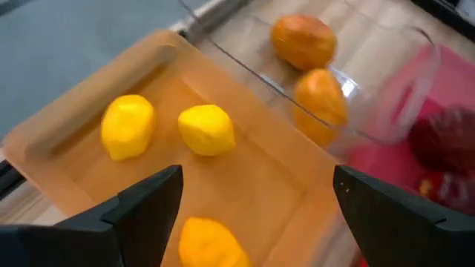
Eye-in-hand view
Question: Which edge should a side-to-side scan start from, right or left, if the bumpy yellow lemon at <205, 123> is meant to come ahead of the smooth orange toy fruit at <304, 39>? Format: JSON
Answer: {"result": "left"}

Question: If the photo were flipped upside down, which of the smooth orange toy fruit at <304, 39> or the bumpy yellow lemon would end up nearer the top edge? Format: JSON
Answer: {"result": "the bumpy yellow lemon"}

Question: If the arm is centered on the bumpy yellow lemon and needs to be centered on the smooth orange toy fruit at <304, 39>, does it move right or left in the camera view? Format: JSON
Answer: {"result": "right"}

